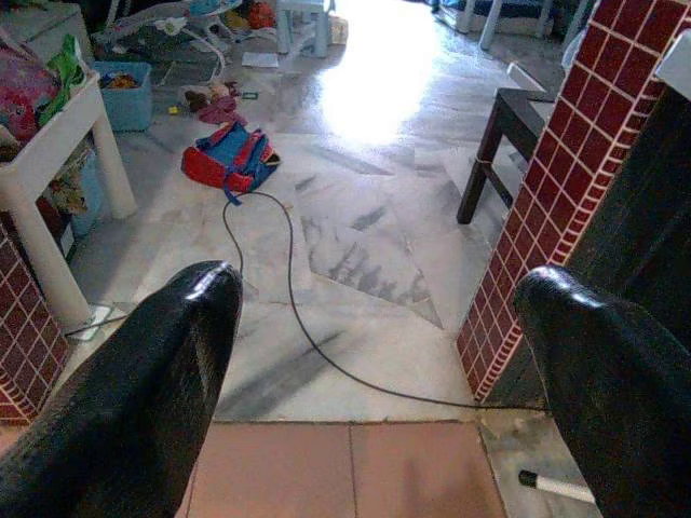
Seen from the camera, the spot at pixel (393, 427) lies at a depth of 874 millimeters.
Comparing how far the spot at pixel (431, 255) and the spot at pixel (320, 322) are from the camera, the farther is the spot at pixel (431, 255).
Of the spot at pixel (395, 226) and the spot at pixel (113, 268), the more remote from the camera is the spot at pixel (395, 226).
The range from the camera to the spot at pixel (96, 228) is 1226 millimeters.
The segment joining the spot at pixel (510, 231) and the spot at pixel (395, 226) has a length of 588 millimeters.
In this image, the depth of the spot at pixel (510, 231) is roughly 780 millimeters.
